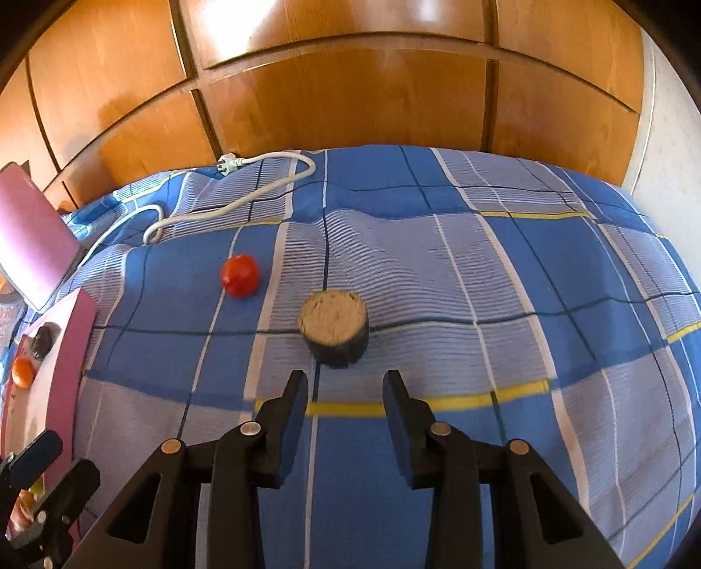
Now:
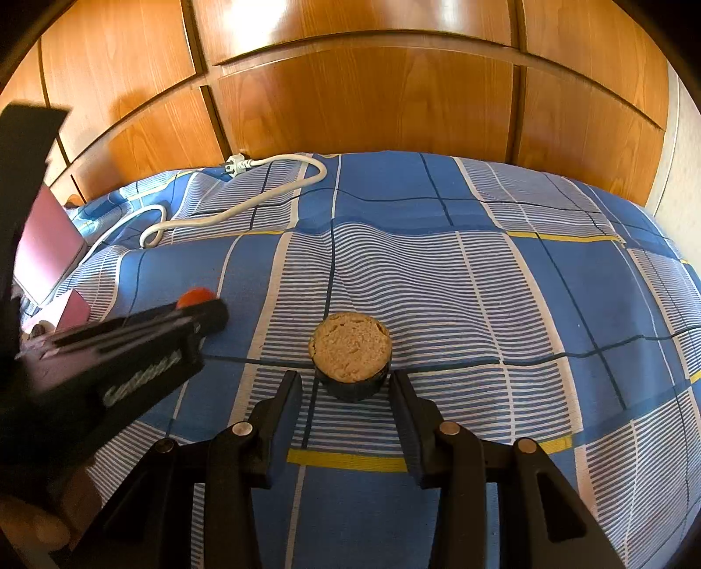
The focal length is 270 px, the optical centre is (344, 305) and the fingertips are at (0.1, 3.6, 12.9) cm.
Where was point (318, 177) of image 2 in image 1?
[308, 172]
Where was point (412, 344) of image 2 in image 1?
[398, 308]
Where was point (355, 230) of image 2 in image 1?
[344, 216]
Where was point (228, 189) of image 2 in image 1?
[222, 186]
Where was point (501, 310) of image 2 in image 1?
[475, 277]
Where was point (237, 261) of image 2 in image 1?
[240, 249]
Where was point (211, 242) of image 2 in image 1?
[213, 234]
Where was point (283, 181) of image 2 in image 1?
[276, 177]
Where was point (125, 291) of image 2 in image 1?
[132, 284]
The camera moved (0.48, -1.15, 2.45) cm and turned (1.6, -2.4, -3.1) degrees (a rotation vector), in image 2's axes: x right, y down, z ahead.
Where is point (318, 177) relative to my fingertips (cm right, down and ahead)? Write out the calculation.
Same point in image 1: (308, 172)
Lens distortion: small
Without the rotation = (308, 172) rotated by (-1.6, 2.4, 3.1) degrees = (327, 180)
Shift in x = 327 - 318 = 9 px, too small to triangulate
Depth ≈ 21.8 cm
Right of the camera ≈ -2.3 cm
Down from the camera ≈ -11.3 cm
From the fingertips = (right, down, depth) - fingertips = (-2.3, -11.3, 21.8) - (0.1, 3.6, 12.9) = (-2.4, -14.9, 8.9) cm
Would closing now pinch that exact spot? no
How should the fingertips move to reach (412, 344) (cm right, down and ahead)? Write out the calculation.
Same point in image 1: (398, 308)
Lens distortion: small
Without the rotation = (398, 308) rotated by (-1.6, 2.4, 3.1) degrees = (409, 319)
Shift in y = 319 - 344 = -25 px
Pixels from centre = 319 - 305 = 14 px
Depth = (focal length × move down - pixels from centre × move ahead) / shift = (270 × (-1.15) - 14 × 2.45) / (-25) = (-310.5 - 34.3) / (-25) = -344.8 / (-25) = 13.8 cm
Right of the camera ≈ 3.6 cm
Down from the camera ≈ 2.1 cm
From the fingertips = (right, down, depth) - fingertips = (3.6, 2.1, 13.8) - (0.1, 3.6, 12.9) = (3.5, -1.5, 0.9) cm
Would closing now pinch that exact spot? maybe
